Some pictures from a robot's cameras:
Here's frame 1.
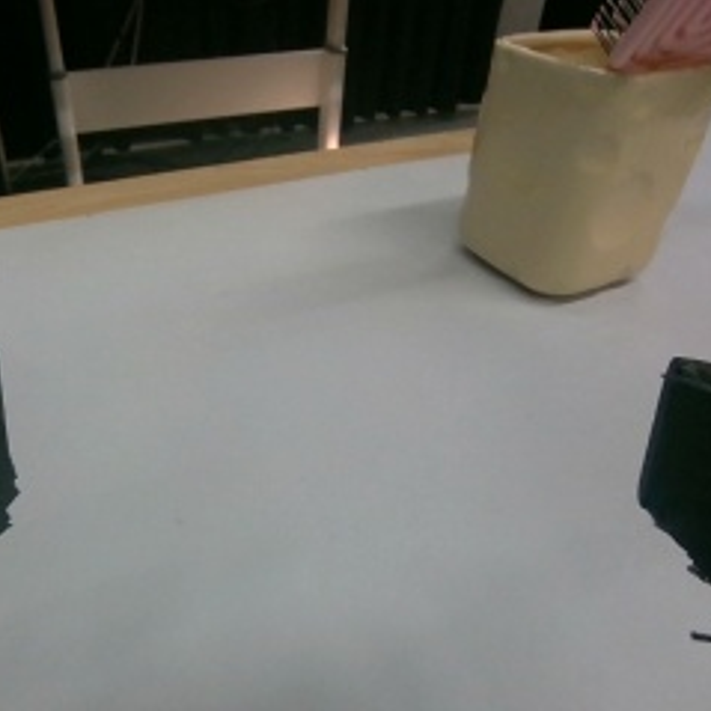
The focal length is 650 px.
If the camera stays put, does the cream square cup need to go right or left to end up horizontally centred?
left
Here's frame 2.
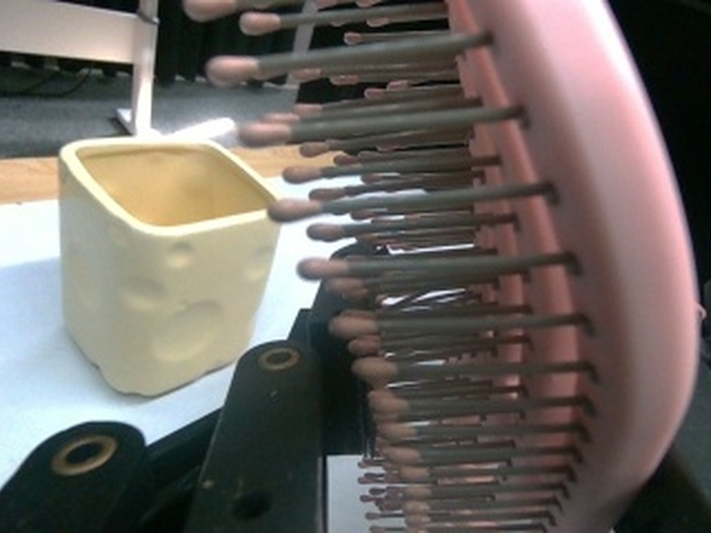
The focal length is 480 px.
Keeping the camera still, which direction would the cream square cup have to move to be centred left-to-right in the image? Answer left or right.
right
